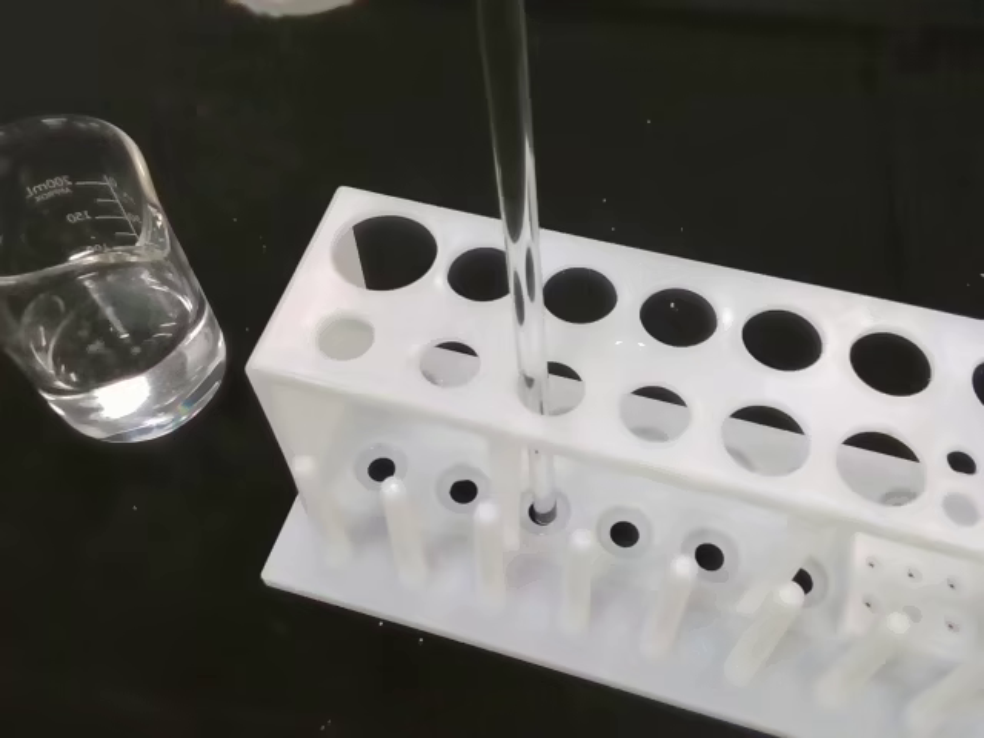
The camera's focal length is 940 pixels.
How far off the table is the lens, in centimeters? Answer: 30.1 centimeters
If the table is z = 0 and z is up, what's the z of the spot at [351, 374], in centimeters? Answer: 8.9 centimeters
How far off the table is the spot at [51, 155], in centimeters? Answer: 8.4 centimeters
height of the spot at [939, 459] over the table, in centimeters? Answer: 8.7 centimeters
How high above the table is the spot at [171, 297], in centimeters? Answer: 6.1 centimeters
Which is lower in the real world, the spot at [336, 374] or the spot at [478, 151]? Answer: The spot at [478, 151]
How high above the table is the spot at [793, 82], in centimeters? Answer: 0.0 centimeters
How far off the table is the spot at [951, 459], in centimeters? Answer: 8.3 centimeters
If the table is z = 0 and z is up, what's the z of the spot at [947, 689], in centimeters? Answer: 2.3 centimeters
